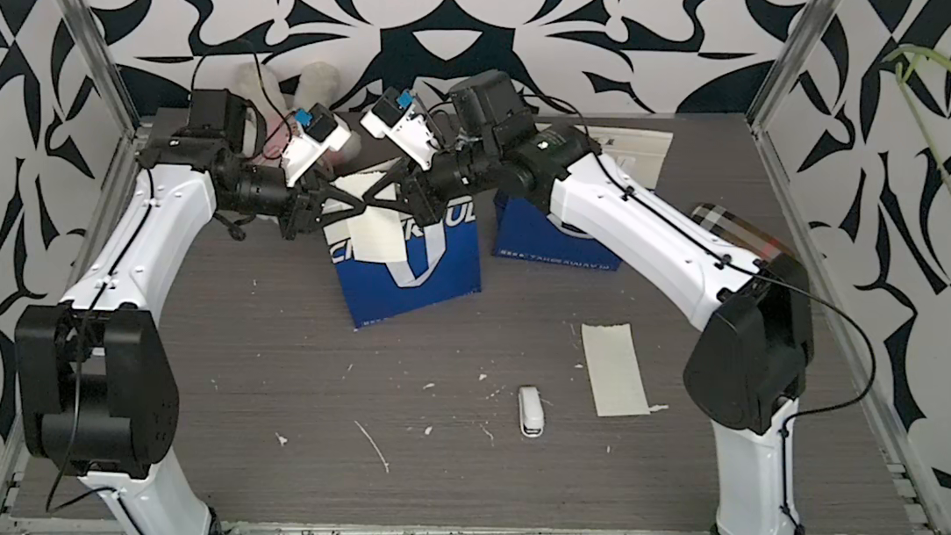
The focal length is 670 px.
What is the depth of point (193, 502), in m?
0.647
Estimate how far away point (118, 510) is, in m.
0.551
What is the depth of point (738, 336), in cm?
48.7
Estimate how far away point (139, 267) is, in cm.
51.6
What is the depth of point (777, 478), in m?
0.592
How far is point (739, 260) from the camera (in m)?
0.530
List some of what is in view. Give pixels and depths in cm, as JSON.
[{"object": "small white stapler", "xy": [532, 421], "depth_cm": 84.7}]
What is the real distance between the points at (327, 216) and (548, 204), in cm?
27.7
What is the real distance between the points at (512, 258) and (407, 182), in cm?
36.7
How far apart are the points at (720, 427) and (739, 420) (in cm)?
3.0
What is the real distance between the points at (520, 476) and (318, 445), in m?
0.262
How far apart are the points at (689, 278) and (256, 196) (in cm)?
44.7
